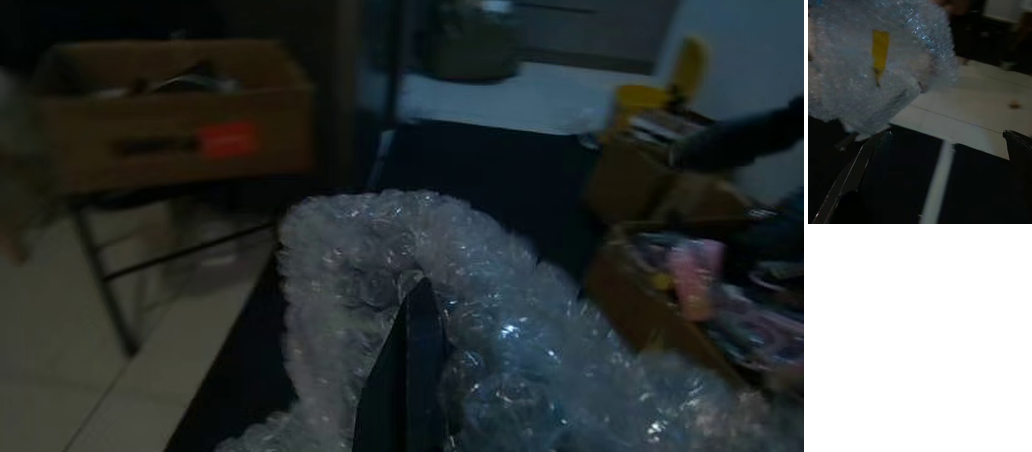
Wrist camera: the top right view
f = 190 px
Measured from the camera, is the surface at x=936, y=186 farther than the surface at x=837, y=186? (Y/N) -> Y
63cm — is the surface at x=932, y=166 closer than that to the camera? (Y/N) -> N
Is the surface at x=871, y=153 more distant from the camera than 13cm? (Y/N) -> N
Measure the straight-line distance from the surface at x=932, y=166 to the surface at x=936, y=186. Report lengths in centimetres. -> 9.9cm
